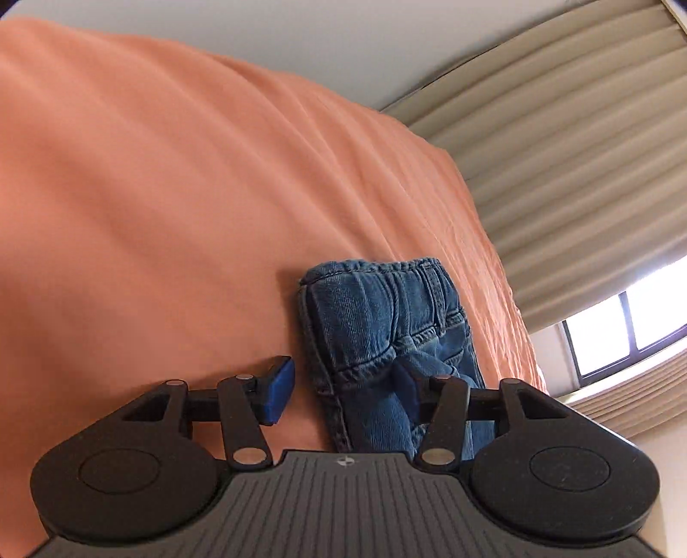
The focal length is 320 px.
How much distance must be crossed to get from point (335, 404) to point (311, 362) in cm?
2.2

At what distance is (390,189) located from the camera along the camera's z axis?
0.300 meters

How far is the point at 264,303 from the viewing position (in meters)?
0.140

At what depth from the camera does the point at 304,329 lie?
14.7 centimetres

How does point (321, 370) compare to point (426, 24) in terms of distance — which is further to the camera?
point (426, 24)

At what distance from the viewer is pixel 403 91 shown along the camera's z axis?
138.7 centimetres

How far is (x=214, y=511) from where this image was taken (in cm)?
4.3

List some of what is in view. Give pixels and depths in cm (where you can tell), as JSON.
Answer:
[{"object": "bedspread", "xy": [172, 193], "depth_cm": 11.8}, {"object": "bright window", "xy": [623, 331]}, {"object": "pants", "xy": [387, 318], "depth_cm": 15.6}]

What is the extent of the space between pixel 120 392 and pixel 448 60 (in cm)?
168.7

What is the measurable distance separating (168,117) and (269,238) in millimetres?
84

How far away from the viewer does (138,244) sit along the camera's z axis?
101mm

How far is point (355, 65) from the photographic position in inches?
39.50

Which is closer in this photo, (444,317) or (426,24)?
(444,317)

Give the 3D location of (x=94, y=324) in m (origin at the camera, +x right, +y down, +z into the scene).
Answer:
(-0.080, 0.012, 0.080)

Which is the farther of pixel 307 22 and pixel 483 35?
pixel 483 35

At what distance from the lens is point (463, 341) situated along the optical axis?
0.207 m

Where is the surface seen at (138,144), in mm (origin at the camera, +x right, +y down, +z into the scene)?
(-90, -63, 109)

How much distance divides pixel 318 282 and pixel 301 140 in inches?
4.59
